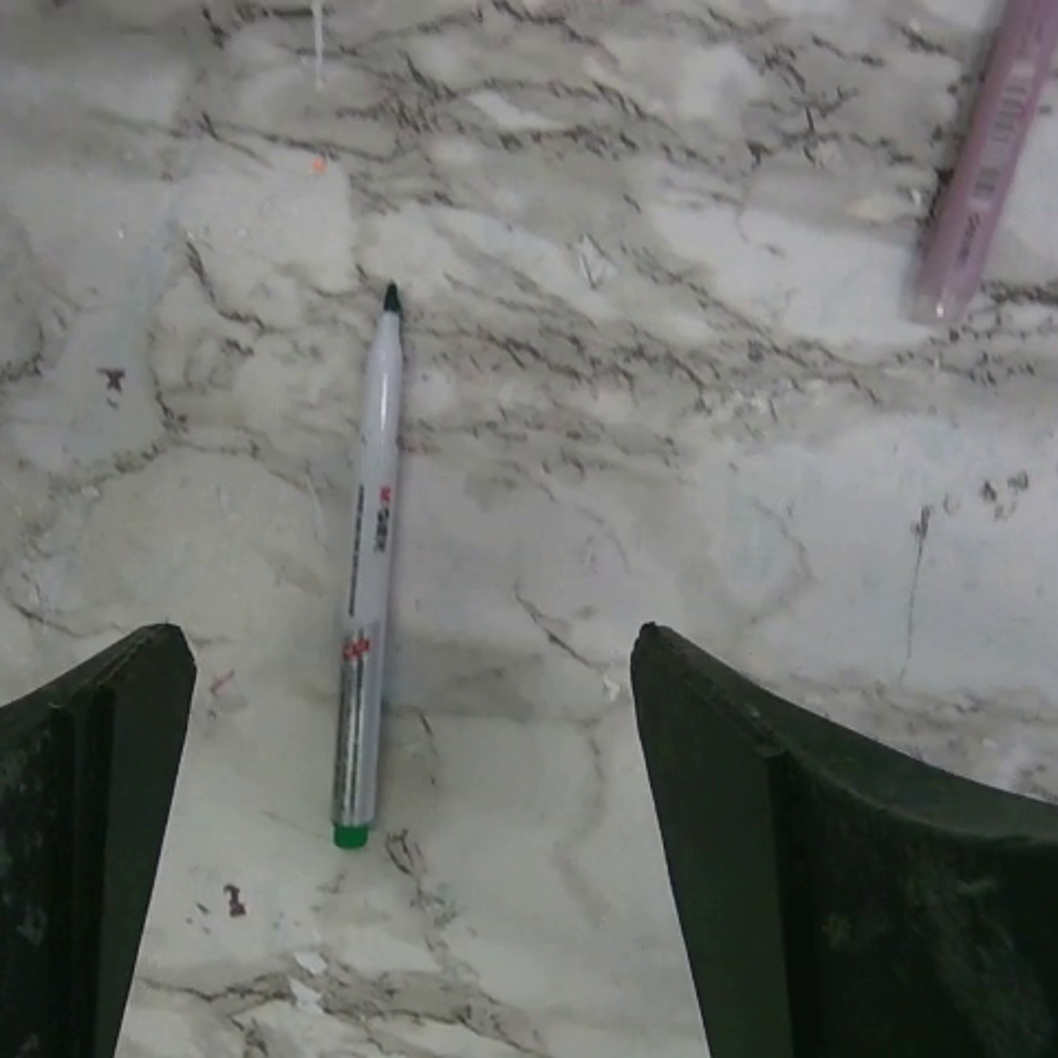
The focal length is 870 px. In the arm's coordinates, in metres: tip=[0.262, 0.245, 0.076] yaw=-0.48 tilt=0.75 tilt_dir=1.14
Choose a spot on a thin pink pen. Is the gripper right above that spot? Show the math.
Thin pink pen: at (986, 155)
Going straight down, the gripper lands at: (429, 584)
Gap right in the image ≈ 0.120 m
Gap up in the image ≈ 0.094 m
Image right, in the arm's axes = (cos(yaw), sin(yaw)) = (cos(-0.48), sin(-0.48)) = (0.887, -0.462)
Image up, in the arm's axes = (-sin(yaw), cos(yaw)) = (0.462, 0.887)
Move = gap right * image right + gap up * image up = 0.120 * (0.887, -0.462) + 0.094 * (0.462, 0.887) = (0.150, 0.028) m
New position = tip + move = (0.262, 0.245) + (0.150, 0.028) = (0.412, 0.273) m
Distance to move = sqrt(0.150^2 + 0.028^2) = 0.153 m
Lined up (within 0.02 m)? 0.153 >= 0.02, so no
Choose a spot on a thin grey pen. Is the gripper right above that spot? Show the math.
Thin grey pen: at (364, 640)
Going straight down, the gripper lands at: (429, 584)
Gap right in the image ≈ -0.015 m
Gap up in the image ≈ -0.011 m
Image right, in the arm's axes = (cos(yaw), sin(yaw)) = (cos(-0.48), sin(-0.48)) = (0.887, -0.462)
Image up, in the arm's axes = (-sin(yaw), cos(yaw)) = (0.462, 0.887)
Move = gap right * image right + gap up * image up = -0.015 * (0.887, -0.462) + (-0.011) * (0.462, 0.887) = (-0.018, -0.003) m
New position = tip + move = (0.262, 0.245) + (-0.018, -0.003) = (0.244, 0.242) m
Distance to move = sqrt((-0.018)^2 + (-0.003)^2) = 0.018 m
Lined up (within 0.02 m)? 0.018 < 0.02, so yes
